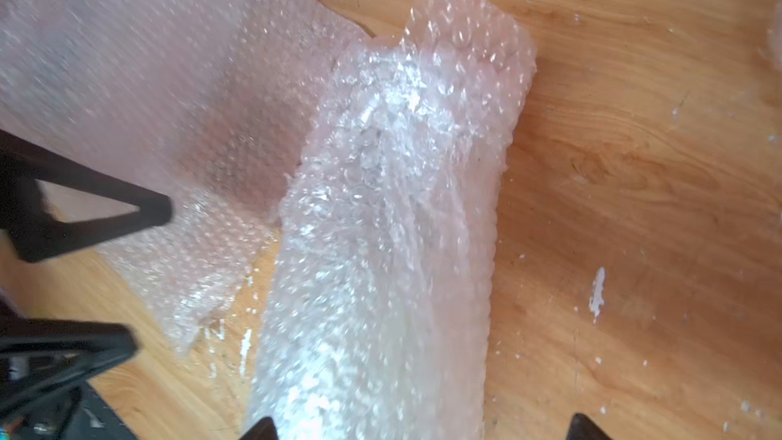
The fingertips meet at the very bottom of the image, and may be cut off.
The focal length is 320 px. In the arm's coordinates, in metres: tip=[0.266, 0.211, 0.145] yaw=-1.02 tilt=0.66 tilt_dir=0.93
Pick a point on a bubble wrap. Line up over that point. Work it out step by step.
Bubble wrap: pixel (419, 125)
Where the gripper would land: (479, 358)
Gap right in the image ~ -0.015 m
Gap up in the image ~ 0.110 m
Image right, in the arm's axes = (cos(yaw), sin(yaw)) = (cos(-1.02), sin(-1.02)) = (0.523, -0.852)
Image up, in the arm's axes = (-sin(yaw), cos(yaw)) = (0.852, 0.523)
Move = gap right * image right + gap up * image up = -0.015 * (0.523, -0.852) + 0.110 * (0.852, 0.523) = (0.086, 0.070) m
New position = tip + move = (0.266, 0.211) + (0.086, 0.070) = (0.352, 0.281) m
Length of the move = sqrt(0.086**2 + 0.070**2) = 0.111 m
Lined up before the move (within 0.02 m)? 0.111 >= 0.02, so no
